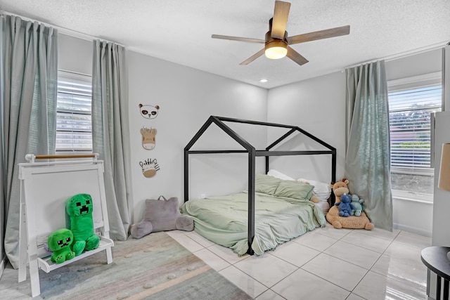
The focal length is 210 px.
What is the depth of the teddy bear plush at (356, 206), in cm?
302.1
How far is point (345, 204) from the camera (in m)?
3.037
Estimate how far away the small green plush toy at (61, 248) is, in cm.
170.1
